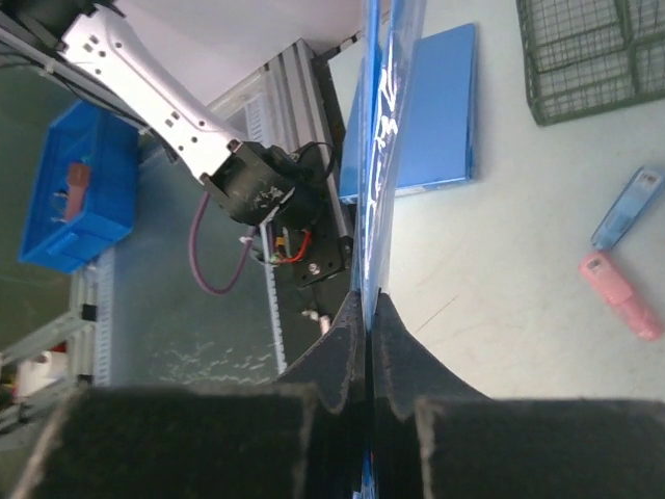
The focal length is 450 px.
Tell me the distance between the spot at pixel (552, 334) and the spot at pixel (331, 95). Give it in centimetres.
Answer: 45.9 cm
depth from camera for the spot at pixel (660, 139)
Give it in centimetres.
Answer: 38.3 cm
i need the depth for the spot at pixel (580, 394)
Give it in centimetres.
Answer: 36.2 cm
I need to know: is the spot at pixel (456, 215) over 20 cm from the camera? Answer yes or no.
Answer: yes
